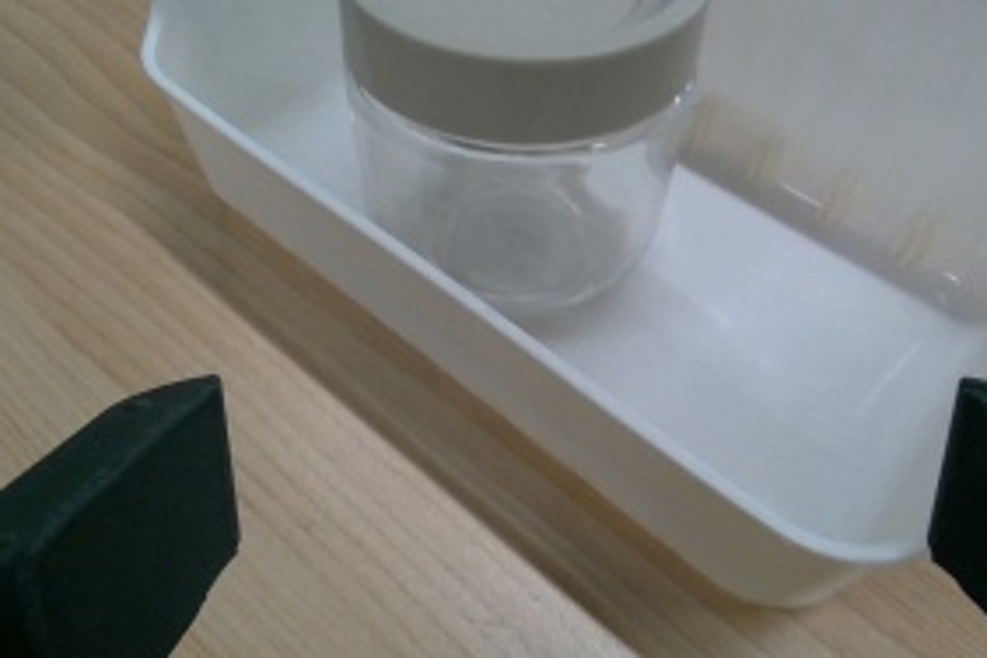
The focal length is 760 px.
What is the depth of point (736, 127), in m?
0.243
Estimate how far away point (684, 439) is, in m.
0.194
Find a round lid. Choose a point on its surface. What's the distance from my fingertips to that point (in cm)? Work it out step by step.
Where the fingertips would meet: at (573, 407), depth ≈ 11.2 cm
Round lid: at (523, 43), depth ≈ 14.0 cm
Ahead = object depth - fingertip depth = 14.0 - 11.2 = 2.8 cm
Right of the fingertips ≈ -0.7 cm
Down from the fingertips ≈ -6.5 cm
Straight-line distance = sqrt(ahead^2 + right^2 + down^2) = sqrt(2.8^2 + (-0.7)^2 + (-6.5)^2) = 7.1 cm
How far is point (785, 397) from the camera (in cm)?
20.2
